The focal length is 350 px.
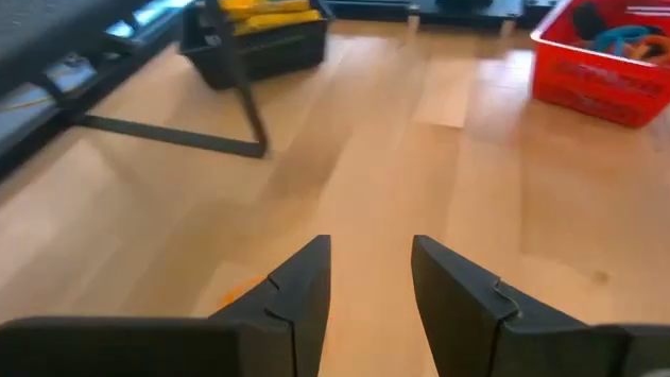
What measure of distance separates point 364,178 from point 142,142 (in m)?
0.217

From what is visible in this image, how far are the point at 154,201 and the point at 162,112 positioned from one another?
12.5cm

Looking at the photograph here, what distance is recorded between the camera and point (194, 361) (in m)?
0.036

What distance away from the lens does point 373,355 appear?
7.28 inches

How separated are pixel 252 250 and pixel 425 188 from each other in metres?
0.133

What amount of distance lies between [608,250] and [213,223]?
0.264 m

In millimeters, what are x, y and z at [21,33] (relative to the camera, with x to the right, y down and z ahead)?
(-111, -55, 123)

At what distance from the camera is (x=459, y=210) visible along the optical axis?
24.0 cm

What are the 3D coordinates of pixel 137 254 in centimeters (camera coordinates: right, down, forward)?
(-14.1, 4.7, 24.5)

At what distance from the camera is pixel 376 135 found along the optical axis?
0.300 meters

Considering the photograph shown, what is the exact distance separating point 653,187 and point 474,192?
0.122 m

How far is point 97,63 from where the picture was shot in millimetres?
403

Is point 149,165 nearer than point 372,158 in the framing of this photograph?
No

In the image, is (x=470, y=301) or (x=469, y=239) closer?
(x=470, y=301)

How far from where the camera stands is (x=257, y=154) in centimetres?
29.7

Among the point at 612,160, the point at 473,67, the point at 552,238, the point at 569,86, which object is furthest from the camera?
the point at 473,67

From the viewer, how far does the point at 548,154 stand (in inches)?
10.45

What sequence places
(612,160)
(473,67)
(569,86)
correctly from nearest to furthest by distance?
(612,160) < (569,86) < (473,67)

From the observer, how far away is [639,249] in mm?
207

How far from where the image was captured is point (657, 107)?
0.250m

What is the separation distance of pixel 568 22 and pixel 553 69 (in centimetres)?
7.3

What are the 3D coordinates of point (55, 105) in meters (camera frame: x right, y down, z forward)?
(-0.283, -0.084, 0.348)

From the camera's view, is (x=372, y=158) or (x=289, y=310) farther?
(x=372, y=158)
